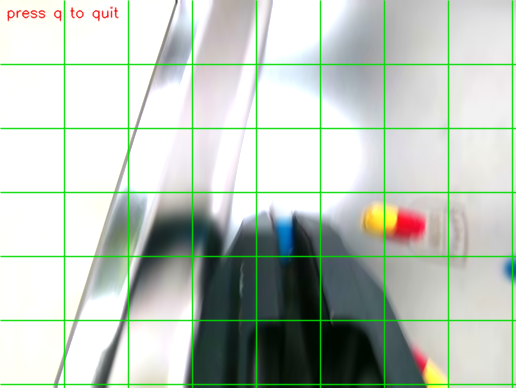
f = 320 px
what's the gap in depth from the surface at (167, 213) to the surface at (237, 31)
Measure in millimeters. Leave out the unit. 32
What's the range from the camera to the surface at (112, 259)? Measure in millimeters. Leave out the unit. 83
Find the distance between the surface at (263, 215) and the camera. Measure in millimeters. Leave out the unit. 98
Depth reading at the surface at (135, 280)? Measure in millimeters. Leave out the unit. 83
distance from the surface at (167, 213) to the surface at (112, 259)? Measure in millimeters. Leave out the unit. 19
